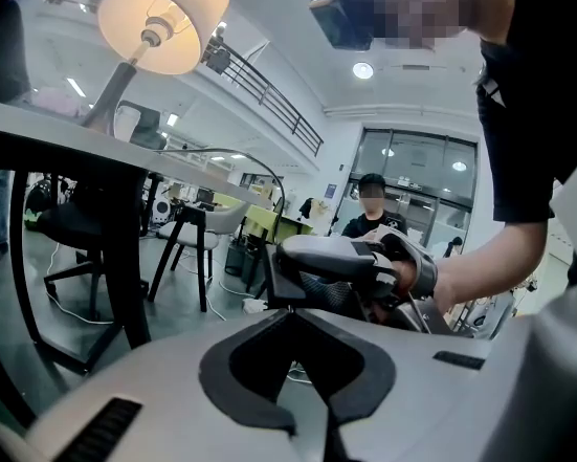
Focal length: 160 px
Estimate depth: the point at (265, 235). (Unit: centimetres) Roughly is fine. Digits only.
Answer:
133
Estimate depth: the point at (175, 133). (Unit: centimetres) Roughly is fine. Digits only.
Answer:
275
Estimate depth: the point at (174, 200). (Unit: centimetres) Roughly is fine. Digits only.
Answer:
220
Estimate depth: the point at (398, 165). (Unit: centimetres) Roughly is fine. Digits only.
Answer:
361
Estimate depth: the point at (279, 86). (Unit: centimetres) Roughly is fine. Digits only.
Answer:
307
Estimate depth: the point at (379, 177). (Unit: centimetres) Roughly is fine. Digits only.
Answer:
103
